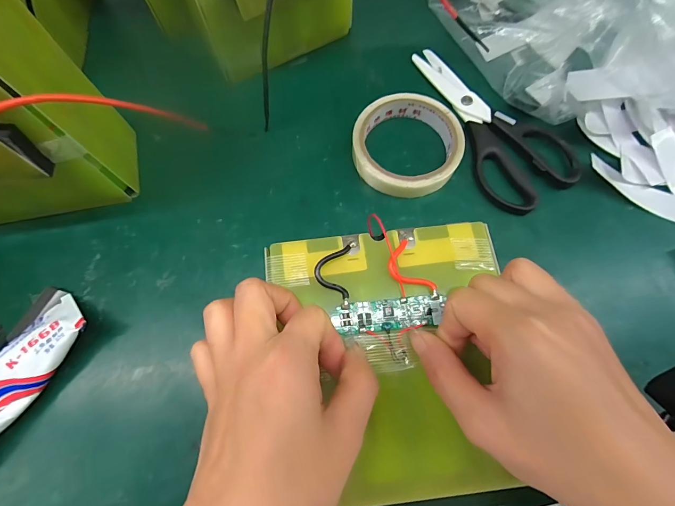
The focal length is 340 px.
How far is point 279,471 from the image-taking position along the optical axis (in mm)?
124

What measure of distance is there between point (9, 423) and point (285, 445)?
23.6 centimetres

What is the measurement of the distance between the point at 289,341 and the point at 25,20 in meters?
0.25

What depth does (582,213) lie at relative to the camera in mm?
293

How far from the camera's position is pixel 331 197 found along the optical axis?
0.30 meters

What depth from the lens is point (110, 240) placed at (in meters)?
0.29

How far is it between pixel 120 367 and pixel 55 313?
0.204ft

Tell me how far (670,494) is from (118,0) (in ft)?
1.95

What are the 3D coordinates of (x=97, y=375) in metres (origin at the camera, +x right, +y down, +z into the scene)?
(-0.183, 0.094, 0.259)

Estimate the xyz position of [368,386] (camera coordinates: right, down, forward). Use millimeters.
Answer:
(15, 63, 159)

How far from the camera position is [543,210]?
11.48 inches

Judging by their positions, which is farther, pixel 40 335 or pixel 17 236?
pixel 17 236

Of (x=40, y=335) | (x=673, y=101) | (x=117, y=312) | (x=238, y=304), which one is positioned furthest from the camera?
(x=673, y=101)

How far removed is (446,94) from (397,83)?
0.05 metres

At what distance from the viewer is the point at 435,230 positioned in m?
0.21

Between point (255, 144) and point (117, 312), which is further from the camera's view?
point (255, 144)

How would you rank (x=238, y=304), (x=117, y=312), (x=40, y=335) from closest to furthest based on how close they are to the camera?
(x=238, y=304)
(x=40, y=335)
(x=117, y=312)

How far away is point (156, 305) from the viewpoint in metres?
0.27

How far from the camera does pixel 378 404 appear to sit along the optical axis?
182 mm

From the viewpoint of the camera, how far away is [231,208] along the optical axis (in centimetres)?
29.6

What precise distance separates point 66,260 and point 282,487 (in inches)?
10.76

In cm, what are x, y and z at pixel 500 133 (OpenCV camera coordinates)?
(14.8, -11.0, 31.1)

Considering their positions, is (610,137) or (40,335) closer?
(40,335)
